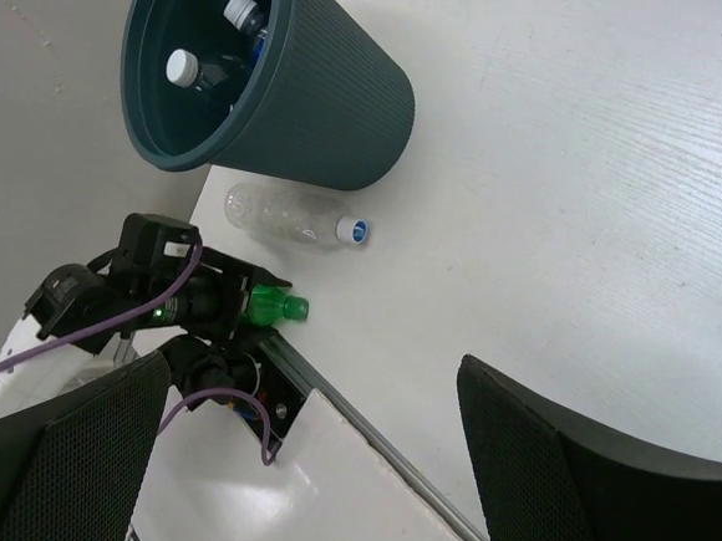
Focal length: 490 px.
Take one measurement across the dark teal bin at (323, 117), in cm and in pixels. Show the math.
Real span ~ 30.3 cm
Edge pixels: (122, 95), (412, 95)
Span in the image = 412 - 122 = 290 px
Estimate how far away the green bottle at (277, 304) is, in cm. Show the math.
Real span ~ 4.4 cm
Edge pixels: (274, 322), (281, 290)
Span in the image = sqrt((281 - 274)**2 + (322 - 290)**2) = 33 px
Distance = focal length * real span / span in the image = 490 * 4.4 / 33 = 65.3 cm
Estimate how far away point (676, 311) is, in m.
0.392
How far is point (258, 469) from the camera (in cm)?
68.7
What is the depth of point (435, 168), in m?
0.535
